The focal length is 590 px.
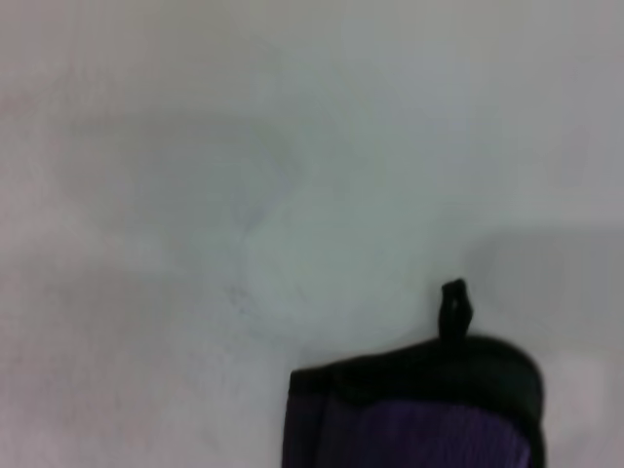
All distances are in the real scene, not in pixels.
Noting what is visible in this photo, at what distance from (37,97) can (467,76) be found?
0.187 m

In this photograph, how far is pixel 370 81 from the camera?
261 millimetres

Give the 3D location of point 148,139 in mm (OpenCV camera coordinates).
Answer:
(-73, -41, 253)

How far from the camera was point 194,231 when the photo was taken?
24.6 cm

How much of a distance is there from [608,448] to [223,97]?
0.214 m

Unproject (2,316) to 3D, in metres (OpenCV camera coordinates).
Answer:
(-0.126, 0.032, 0.237)

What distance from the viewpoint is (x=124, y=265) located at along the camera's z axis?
243 mm

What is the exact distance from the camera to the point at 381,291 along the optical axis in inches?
9.51

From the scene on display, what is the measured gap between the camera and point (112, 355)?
23.6 centimetres

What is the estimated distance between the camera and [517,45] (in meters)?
0.267

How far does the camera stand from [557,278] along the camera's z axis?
0.246m

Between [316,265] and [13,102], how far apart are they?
0.483 feet

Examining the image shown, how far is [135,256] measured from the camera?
243 millimetres

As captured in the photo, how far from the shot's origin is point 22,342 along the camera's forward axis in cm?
23.6

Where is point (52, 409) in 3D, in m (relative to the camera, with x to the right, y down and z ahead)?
(-0.104, 0.068, 0.232)

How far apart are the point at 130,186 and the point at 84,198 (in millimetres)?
19

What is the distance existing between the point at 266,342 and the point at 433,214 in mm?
88

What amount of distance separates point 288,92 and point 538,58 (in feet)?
0.371
